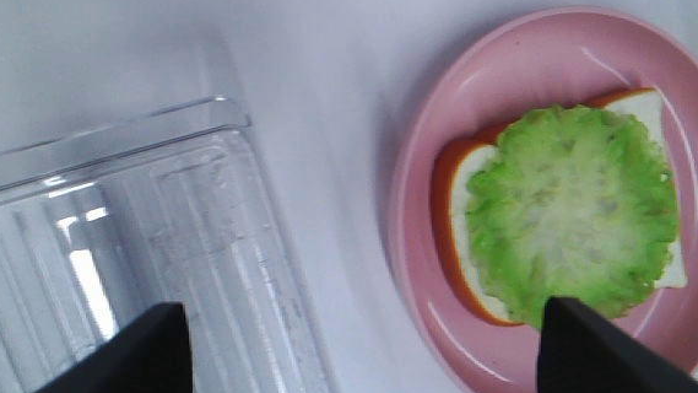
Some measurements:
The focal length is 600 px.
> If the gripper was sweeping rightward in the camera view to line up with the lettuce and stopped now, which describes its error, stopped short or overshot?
stopped short
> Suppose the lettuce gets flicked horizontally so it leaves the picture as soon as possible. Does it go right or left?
right
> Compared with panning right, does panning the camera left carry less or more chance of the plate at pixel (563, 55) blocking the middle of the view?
less
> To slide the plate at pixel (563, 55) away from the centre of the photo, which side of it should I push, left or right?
left
